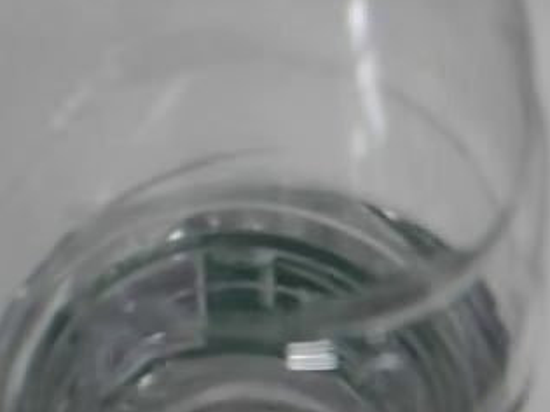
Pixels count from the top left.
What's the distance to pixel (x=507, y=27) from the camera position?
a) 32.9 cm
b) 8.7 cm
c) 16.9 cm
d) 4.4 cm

a

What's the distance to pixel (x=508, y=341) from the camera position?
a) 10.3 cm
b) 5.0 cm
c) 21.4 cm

c

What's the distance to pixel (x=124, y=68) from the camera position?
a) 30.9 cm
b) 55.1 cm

a

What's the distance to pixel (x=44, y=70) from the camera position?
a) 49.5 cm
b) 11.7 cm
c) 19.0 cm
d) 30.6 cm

d

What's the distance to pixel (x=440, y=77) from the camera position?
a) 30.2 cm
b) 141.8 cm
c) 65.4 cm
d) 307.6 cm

a

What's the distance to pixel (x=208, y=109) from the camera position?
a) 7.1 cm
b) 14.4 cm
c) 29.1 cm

c

